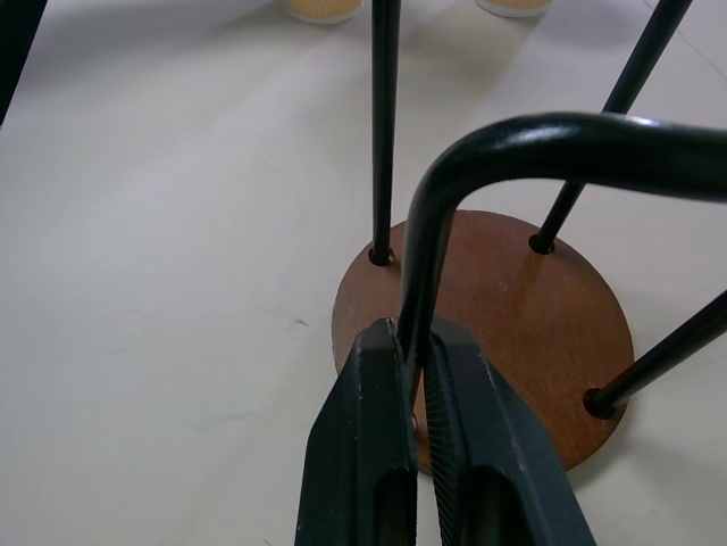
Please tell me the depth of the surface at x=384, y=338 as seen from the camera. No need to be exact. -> 79 mm.
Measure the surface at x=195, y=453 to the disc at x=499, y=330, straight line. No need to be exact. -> 106 mm.
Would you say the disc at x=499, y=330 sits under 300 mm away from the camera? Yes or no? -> Yes.
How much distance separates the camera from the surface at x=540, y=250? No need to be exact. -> 165 mm.
